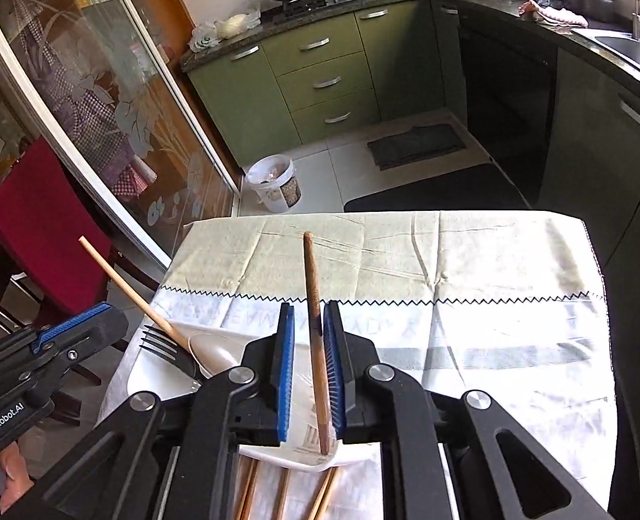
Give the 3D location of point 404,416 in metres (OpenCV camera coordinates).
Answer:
(0.020, 0.036, 0.065)

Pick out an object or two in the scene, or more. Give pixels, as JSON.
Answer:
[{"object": "dark chopstick", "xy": [316, 351]}]

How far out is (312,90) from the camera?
1.47 metres

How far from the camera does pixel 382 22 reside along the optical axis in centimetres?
118.4

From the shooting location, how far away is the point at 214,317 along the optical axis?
388 mm

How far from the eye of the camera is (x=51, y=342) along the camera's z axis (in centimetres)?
11.2

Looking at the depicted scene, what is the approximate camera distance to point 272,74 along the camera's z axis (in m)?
1.36

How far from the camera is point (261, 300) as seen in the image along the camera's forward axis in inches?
15.16

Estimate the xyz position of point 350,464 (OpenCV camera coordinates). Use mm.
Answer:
(30, 186, 245)

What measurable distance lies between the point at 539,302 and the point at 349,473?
25.2cm

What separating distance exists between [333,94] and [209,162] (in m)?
0.73

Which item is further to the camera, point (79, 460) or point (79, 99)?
point (79, 99)

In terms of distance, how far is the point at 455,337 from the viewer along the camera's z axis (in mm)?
287

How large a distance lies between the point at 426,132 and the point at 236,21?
1.21 metres

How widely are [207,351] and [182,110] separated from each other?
1.41 m

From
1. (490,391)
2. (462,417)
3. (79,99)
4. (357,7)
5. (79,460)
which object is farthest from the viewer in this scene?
(357,7)

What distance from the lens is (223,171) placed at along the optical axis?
1.60 metres

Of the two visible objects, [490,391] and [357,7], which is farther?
[357,7]
